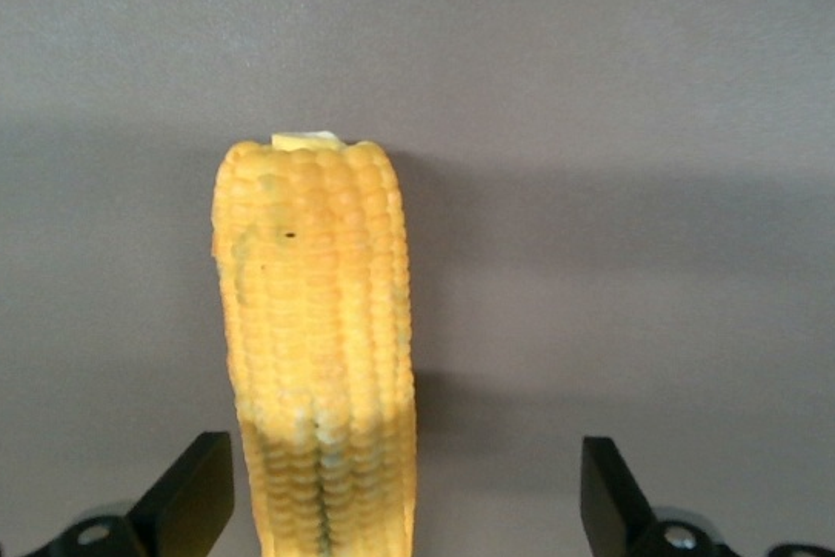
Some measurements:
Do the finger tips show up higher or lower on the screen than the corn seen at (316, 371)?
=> In the frame, the finger tips appear lower than the corn seen at (316, 371).
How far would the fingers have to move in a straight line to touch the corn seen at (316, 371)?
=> My estimate: 1.6 inches.
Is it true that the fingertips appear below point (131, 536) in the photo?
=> No.
